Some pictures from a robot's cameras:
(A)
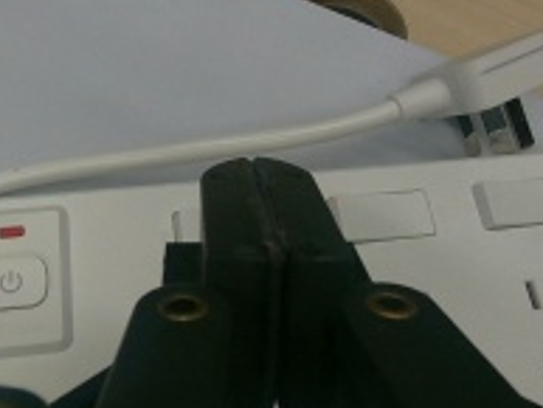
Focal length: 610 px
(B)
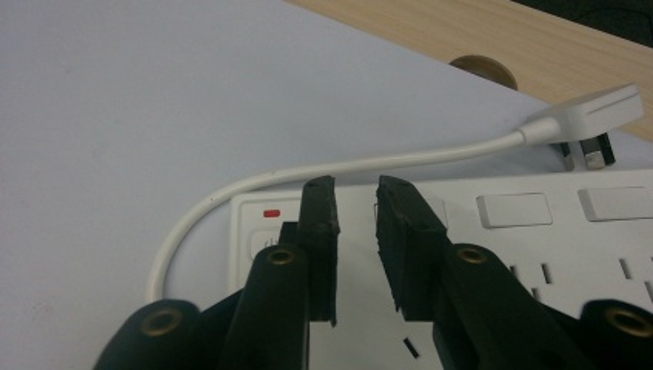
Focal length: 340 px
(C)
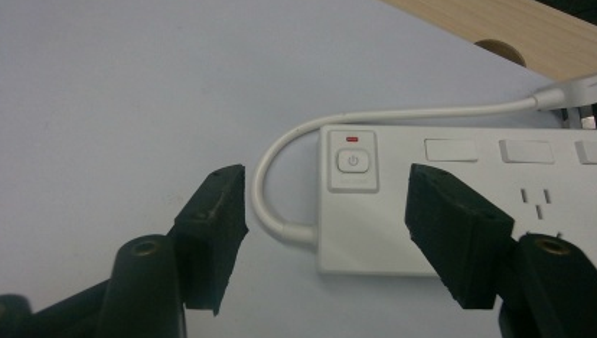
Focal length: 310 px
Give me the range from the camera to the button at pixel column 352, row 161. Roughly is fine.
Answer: 18 centimetres
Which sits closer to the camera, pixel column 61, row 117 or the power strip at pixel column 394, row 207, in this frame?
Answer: The power strip at pixel column 394, row 207
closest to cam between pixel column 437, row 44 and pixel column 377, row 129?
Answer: Pixel column 377, row 129
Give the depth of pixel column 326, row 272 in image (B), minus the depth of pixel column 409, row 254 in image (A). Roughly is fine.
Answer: -10 centimetres
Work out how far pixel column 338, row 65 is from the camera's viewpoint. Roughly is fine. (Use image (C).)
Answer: 24 centimetres
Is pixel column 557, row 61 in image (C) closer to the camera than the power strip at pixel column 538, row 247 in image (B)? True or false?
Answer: False
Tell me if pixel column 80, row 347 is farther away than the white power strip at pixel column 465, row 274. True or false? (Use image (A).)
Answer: False
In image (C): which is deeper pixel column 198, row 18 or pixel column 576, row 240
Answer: Pixel column 198, row 18
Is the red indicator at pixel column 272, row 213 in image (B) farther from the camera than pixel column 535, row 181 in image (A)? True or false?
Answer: False
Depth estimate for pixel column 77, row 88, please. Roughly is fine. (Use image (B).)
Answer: 20 centimetres
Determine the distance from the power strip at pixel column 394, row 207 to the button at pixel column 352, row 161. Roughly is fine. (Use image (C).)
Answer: 3 centimetres
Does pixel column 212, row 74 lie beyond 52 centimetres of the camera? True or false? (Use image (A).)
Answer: False
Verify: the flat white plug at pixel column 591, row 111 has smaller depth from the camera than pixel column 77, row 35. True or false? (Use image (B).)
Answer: True
